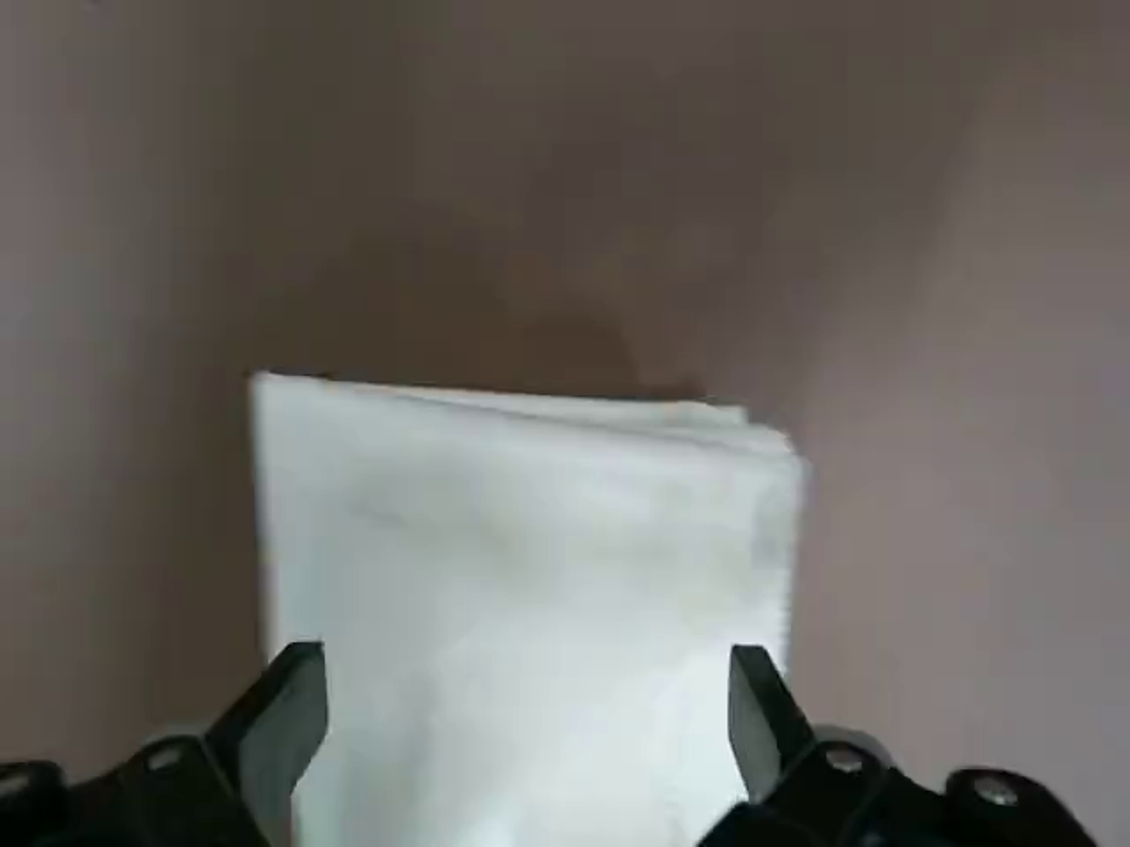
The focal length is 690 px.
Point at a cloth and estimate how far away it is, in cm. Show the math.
Pixel: (527, 577)
Endpoints: (265, 610), (788, 610)
Size in the image = 788 - 265 = 523 px
Physical size ≈ 19.9 cm
Depth = focal length · physical size / size in the image = 690 · 19.9 / 523 = 26.3 cm
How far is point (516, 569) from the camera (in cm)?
25.2
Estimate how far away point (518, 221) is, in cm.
24.5
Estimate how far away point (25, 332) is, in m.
0.220
